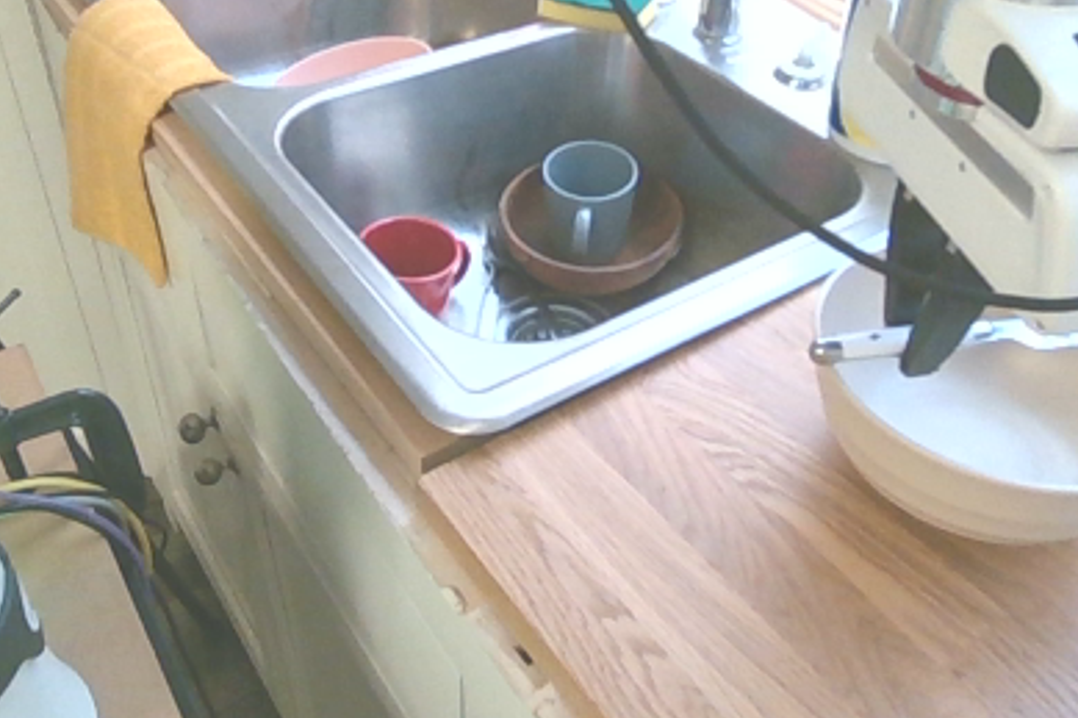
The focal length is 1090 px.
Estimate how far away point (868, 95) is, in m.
0.533
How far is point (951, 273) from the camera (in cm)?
48.8
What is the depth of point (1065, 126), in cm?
37.4
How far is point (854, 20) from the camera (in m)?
0.539
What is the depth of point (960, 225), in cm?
46.4
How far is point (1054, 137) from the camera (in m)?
0.377
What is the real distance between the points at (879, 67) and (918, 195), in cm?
6.3
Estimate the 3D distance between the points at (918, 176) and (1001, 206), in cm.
6.3
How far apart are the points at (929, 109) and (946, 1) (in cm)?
7.5
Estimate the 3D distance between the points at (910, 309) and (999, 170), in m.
0.129
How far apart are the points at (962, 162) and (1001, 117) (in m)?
0.050
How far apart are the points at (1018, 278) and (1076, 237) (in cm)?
4.2
